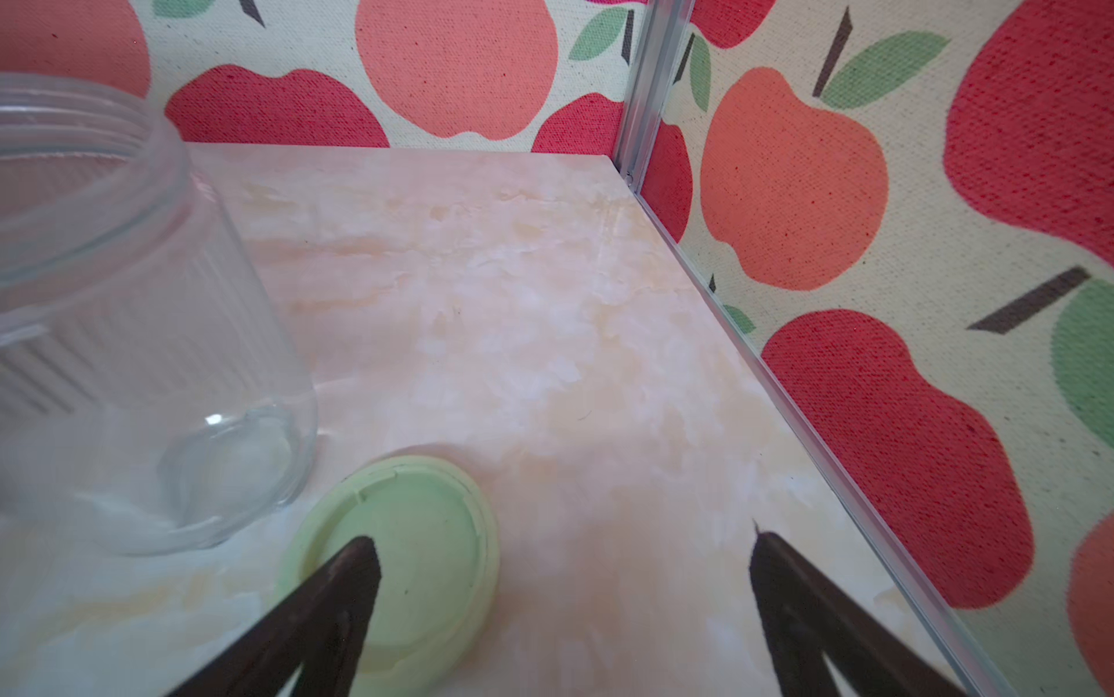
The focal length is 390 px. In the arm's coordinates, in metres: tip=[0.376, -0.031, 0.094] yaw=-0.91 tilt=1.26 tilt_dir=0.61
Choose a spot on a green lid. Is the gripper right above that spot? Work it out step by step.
Green lid: at (412, 502)
Spot straight below the gripper: (529, 632)
Offset right in the picture ≈ -0.055 m
Offset up in the picture ≈ 0.040 m
Picture right, in the arm's axes = (cos(yaw), sin(yaw)) = (cos(-0.91), sin(-0.91)) = (0.614, -0.790)
Picture up, in the arm's axes = (-sin(yaw), cos(yaw)) = (0.790, 0.614)
Move = offset right * picture right + offset up * picture up = -0.055 * (0.614, -0.790) + 0.040 * (0.790, 0.614) = (-0.002, 0.068) m
Goal = tip + move = (0.376, -0.031) + (-0.002, 0.068) = (0.374, 0.037) m
Distance to move = sqrt((-0.002)^2 + 0.068^2) = 0.068 m
Lined up (within 0.02 m)? 0.068 >= 0.02, so no
